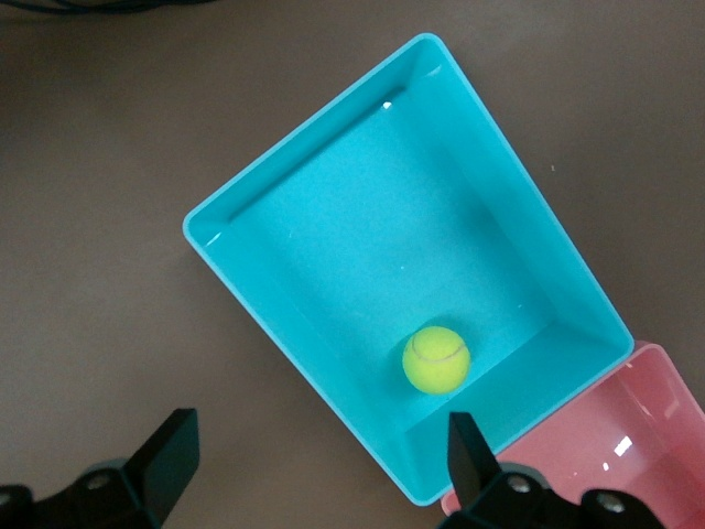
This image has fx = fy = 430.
<question>Quick one: depth of the ball at x=437, y=359 in millimetres?</question>
<answer>Somewhere near 404mm.</answer>
<question>How much farther from the camera is point x=678, y=486 than point x=631, y=77 in millimetres?</question>
<answer>About 76mm further away.</answer>
<question>Does the pink bin at x=584, y=442 fall at a range of less than 800mm from the camera? Write 1 for yes and 0 for no.</question>
<answer>1</answer>
<question>What's the camera's distance to point x=577, y=303 in millimetres?</question>
<answer>The camera is 398mm from point x=577, y=303.</answer>
